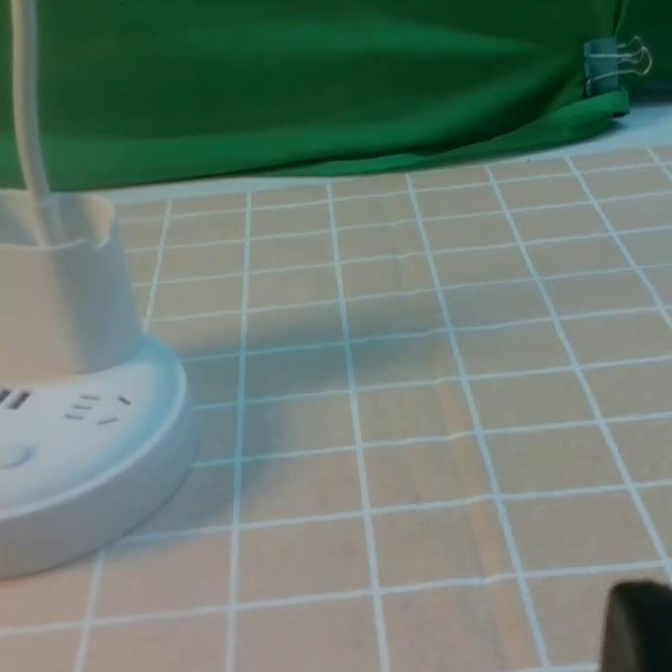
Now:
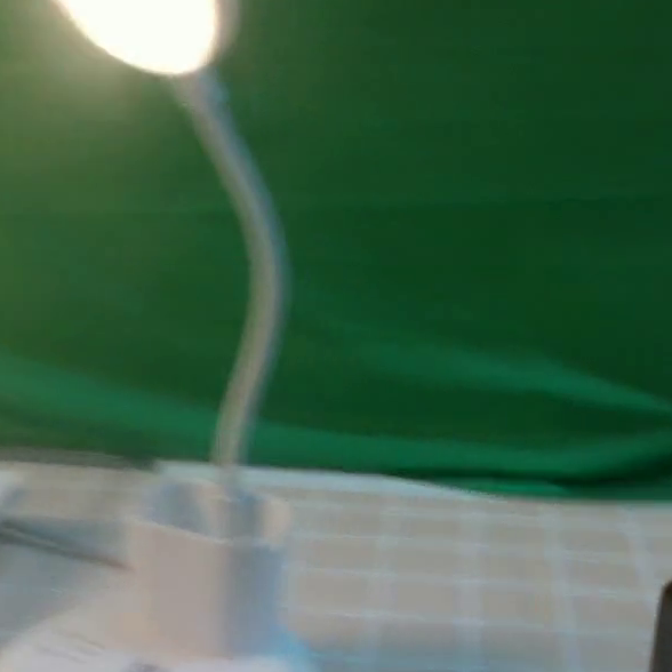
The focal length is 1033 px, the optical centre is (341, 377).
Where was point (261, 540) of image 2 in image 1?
[92, 240]
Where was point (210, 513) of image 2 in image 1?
[29, 222]
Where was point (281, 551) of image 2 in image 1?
[114, 246]
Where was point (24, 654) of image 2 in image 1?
out of view
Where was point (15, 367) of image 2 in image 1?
out of view
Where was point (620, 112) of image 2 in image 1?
out of view
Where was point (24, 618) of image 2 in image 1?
out of view
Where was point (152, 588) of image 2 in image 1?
out of view
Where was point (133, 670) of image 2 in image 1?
out of view
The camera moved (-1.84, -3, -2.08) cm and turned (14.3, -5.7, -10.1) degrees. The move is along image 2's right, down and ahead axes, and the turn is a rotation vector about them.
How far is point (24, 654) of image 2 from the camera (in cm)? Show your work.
Same point in image 1: out of view, so can't triangulate
Estimated depth ≈ 42.1 cm
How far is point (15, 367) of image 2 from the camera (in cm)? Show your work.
Same point in image 1: out of view, so can't triangulate
Estimated depth ≈ 66.8 cm
